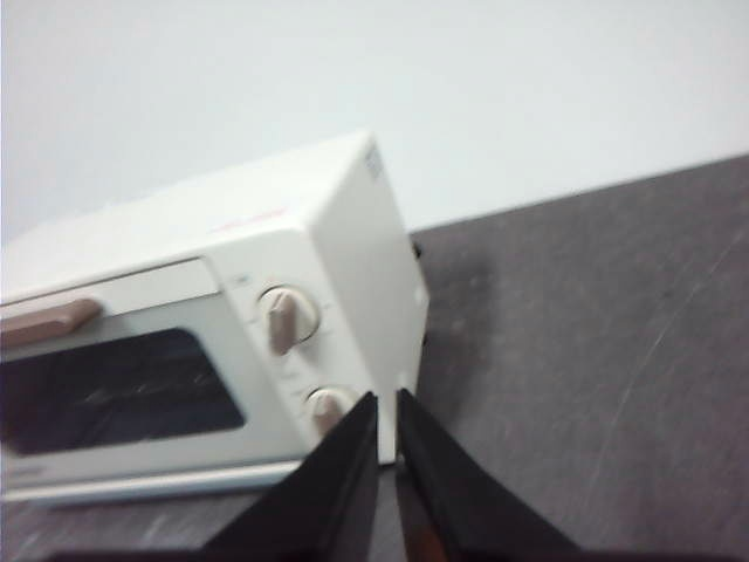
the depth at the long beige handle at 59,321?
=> About 0.30 m.
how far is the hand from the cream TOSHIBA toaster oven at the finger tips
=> About 0.23 m.
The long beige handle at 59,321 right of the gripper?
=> No.
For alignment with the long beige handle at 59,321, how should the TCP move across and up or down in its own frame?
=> 0.18 m left and 0.06 m down.
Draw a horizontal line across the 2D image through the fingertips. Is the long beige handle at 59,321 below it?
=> No.
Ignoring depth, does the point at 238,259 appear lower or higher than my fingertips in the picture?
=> Higher.
